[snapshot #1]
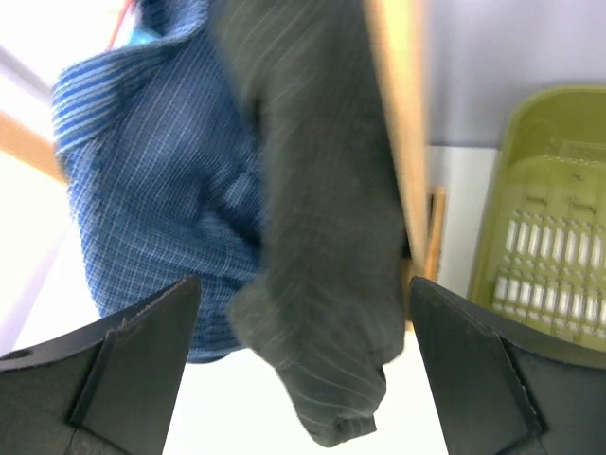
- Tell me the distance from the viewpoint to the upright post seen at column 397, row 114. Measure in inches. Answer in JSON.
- {"result_in": 8.5}
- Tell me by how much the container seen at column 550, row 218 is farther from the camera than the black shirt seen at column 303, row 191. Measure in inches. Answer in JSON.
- {"result_in": 14.3}
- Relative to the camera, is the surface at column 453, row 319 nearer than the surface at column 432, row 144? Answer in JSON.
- {"result": true}
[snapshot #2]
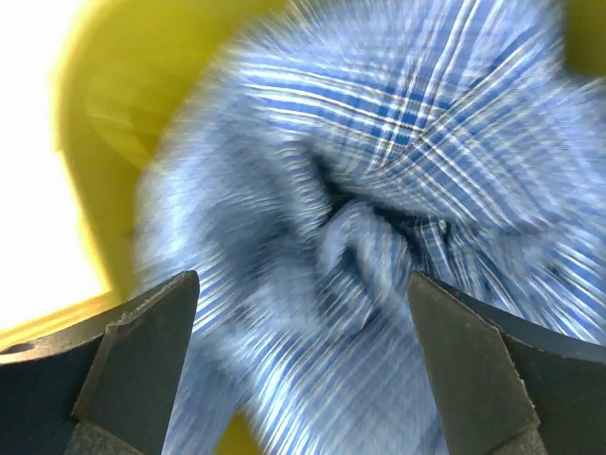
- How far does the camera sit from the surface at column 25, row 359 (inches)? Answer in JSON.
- {"result_in": 2.5}
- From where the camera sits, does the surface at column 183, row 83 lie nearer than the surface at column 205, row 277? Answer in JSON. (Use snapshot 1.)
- {"result": true}
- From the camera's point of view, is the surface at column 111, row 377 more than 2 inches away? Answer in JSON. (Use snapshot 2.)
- {"result": true}
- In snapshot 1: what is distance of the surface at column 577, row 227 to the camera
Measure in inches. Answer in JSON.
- {"result_in": 21.3}
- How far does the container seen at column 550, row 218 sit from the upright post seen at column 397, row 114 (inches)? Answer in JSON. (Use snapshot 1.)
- {"result_in": 18.3}
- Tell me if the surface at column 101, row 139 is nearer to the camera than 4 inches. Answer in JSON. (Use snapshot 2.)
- {"result": false}
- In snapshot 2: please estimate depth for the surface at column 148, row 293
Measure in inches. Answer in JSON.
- {"result_in": 4.6}
